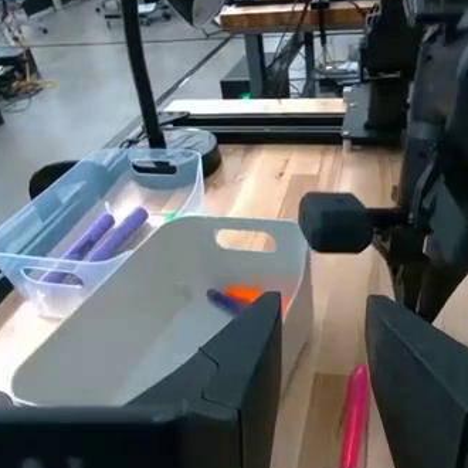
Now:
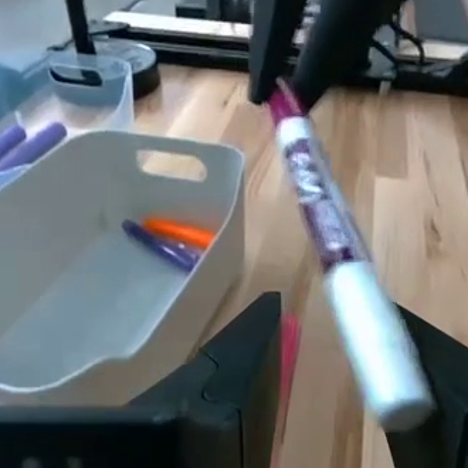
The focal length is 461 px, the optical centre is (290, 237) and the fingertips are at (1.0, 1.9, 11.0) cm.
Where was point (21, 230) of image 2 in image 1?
[128, 306]
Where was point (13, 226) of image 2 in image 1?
[121, 303]
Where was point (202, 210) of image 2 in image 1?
[275, 277]
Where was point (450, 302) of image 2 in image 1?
out of view
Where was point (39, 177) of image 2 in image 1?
[138, 261]
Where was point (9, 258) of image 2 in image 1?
[119, 330]
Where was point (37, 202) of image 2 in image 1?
[138, 281]
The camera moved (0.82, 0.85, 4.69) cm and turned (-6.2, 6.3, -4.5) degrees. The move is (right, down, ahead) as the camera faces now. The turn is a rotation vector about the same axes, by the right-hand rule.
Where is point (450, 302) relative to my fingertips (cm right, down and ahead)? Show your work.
In image 1: out of view, so can't triangulate
Estimated depth: about 33.5 cm
Right of the camera = (x - centre x) * depth / focal length = (450 - 290) * 33.5 / 461 = 11.6 cm
Down from the camera = (y - centre y) * depth / focal length = (302 - 237) * 33.5 / 461 = 4.7 cm
From the fingertips = (right, down, depth) - fingertips = (11.6, 4.7, 33.5) - (1.0, 1.9, 11.0) = (10.6, 2.8, 22.5) cm
Between the fingers? no
